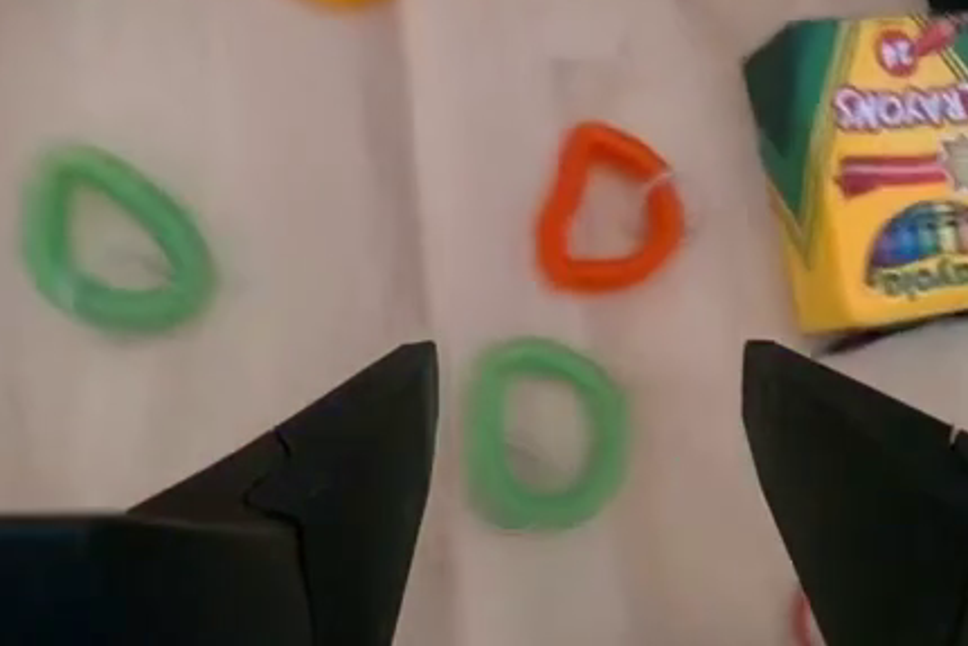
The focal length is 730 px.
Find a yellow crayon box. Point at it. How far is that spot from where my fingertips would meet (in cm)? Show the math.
Where the fingertips would meet: pixel (595, 380), depth ≈ 11.0 cm
Yellow crayon box: pixel (890, 158), depth ≈ 22.1 cm
Forward = object depth - fingertip depth = 22.1 - 11.0 = 11.1 cm
Right of the fingertips ≈ 10.0 cm
Down from the fingertips ≈ -4.8 cm
Distance = sqrt(forward^2 + right^2 + down^2) = sqrt(11.1^2 + 10.0^2 + (-4.8)^2) = 15.7 cm
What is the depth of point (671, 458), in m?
0.214
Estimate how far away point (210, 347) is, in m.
0.196
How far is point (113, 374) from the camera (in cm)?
18.9
